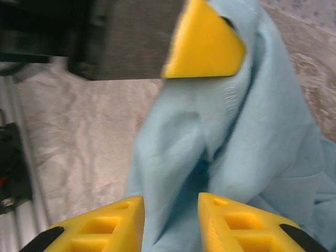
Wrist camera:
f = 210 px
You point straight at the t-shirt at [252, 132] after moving 4.2 centimetres right and 2.4 centimetres up.
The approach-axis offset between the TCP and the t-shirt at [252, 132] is 2.5 centimetres.
